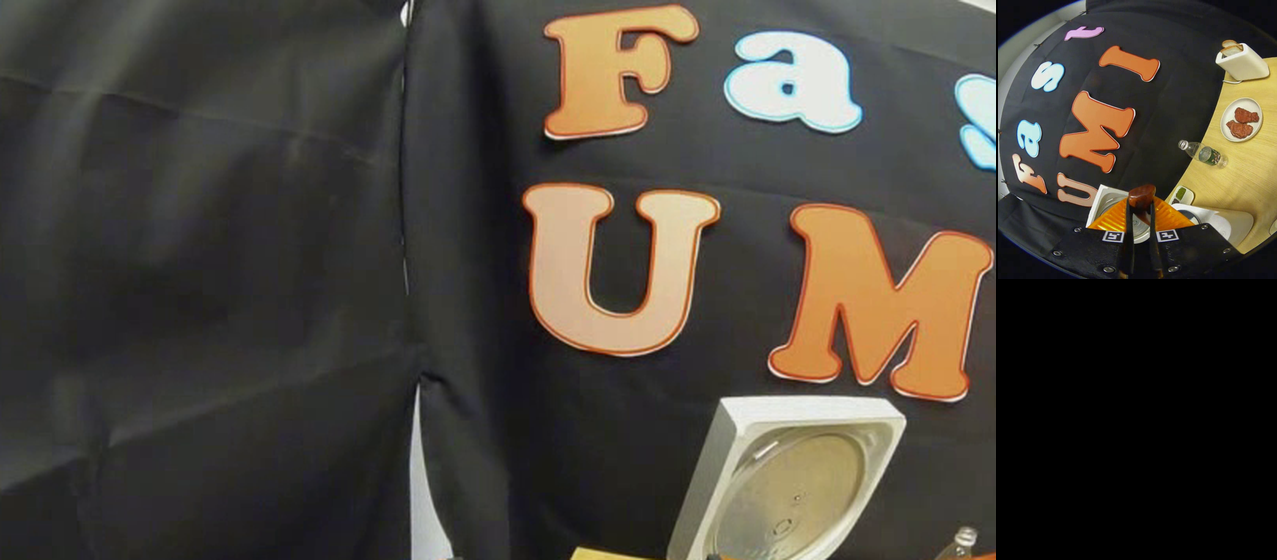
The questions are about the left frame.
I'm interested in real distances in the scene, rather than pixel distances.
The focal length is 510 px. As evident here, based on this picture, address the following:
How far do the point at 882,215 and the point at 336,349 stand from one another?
34.22 inches

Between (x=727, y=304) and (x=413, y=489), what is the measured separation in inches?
28.52

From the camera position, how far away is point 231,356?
54.2 cm

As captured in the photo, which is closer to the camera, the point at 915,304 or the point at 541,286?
the point at 915,304

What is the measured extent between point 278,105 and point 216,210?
0.698 feet

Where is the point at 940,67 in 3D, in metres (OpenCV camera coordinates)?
(0.742, -0.498, 0.555)

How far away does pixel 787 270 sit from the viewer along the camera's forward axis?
2.171 ft

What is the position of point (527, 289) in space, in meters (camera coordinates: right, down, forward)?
(0.053, 0.018, 0.872)

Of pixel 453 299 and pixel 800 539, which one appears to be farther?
pixel 453 299

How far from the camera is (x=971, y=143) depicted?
53.0 cm

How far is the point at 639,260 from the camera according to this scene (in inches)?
30.22

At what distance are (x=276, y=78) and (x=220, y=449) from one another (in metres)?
0.569

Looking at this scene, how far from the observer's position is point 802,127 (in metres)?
0.667

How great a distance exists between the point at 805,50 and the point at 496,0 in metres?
0.625

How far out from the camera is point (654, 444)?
752mm

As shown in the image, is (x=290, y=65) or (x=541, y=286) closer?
(x=290, y=65)

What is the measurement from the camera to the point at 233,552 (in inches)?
18.34

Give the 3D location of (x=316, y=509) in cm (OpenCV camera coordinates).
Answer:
(-27.8, 35.9, 62.4)

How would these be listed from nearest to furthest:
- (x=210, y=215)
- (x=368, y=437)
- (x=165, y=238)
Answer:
(x=165, y=238)
(x=210, y=215)
(x=368, y=437)

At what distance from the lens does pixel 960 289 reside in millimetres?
531

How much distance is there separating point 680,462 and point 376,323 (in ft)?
1.884

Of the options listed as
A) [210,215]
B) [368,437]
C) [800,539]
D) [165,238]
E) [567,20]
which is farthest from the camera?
[567,20]

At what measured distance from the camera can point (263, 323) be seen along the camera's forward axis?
600mm
